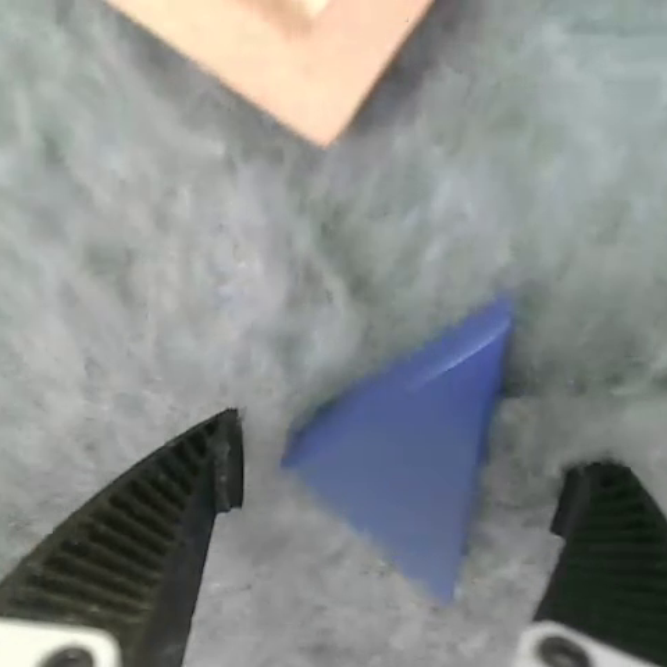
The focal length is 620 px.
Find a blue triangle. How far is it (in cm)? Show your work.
Location: (416, 430)
Opposite edges: (316, 412), (485, 453)
Span in pixels = √((485 − 316)² + (453 − 412)²) = 174 px
Physical span ≈ 3.2 cm
Distance from the camera = focal length × physical span / span in pixels = 620 × 3.2 / 174 = 11.4 cm
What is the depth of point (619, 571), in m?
0.09
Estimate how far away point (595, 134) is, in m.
0.09
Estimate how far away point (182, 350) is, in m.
0.12
